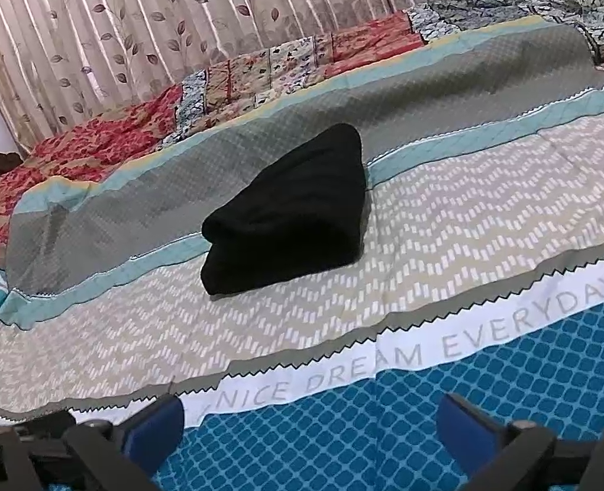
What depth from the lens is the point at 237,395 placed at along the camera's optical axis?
33.6cm

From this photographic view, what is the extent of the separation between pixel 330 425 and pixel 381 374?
4.8cm

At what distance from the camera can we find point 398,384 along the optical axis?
271mm

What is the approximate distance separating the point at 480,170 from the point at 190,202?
1.784 feet

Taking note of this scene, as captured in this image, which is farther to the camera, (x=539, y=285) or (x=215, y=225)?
(x=215, y=225)

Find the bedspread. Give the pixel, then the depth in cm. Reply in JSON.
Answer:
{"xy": [584, 389], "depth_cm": 20.2}

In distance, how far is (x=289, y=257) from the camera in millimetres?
458

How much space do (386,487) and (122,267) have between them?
0.667 meters

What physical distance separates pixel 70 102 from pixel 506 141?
1.542m

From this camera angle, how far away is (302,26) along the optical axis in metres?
1.356

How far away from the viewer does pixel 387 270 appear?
15.68 inches

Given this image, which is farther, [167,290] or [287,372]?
[167,290]

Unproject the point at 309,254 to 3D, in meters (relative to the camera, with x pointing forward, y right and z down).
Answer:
(0.451, 0.008, 0.009)

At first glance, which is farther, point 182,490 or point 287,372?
point 287,372

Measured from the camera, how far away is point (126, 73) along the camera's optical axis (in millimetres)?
1421

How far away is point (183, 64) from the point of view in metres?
1.389

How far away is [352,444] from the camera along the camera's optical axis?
0.250m

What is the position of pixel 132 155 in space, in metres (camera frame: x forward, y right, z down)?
(1.119, -0.455, -0.250)
